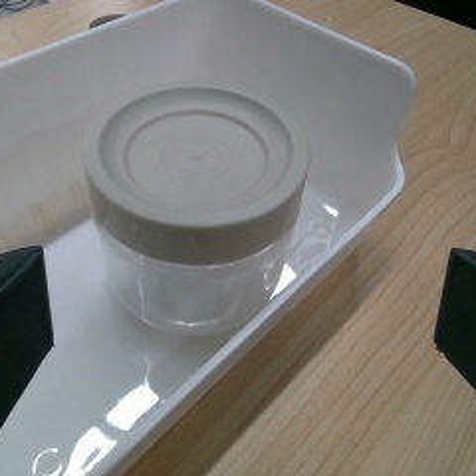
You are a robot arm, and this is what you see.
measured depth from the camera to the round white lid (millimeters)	157
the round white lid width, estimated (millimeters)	71
